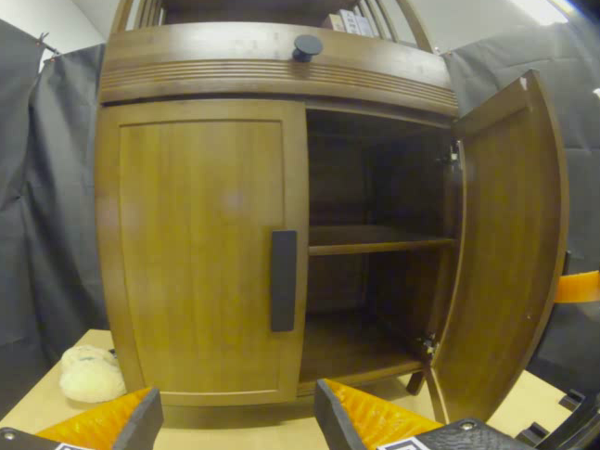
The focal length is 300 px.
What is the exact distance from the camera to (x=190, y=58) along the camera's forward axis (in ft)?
0.998

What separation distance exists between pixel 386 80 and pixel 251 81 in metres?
0.196

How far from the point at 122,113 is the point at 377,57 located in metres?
0.367

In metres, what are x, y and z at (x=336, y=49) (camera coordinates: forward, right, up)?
(0.353, 0.069, 0.279)

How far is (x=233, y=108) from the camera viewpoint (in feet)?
1.040

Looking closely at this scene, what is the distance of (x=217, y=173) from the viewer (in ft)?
1.045

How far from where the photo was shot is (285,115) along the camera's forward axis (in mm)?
333

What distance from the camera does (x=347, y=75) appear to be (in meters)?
0.359

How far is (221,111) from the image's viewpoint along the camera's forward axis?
0.314 metres

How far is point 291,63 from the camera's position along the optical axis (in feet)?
1.111

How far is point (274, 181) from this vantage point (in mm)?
336

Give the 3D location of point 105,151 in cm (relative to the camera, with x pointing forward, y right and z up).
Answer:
(27.9, -21.8, 10.1)

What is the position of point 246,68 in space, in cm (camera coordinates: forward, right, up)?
(32.4, -5.5, 22.6)

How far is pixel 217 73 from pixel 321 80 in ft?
0.437

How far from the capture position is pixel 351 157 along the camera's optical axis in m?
0.703
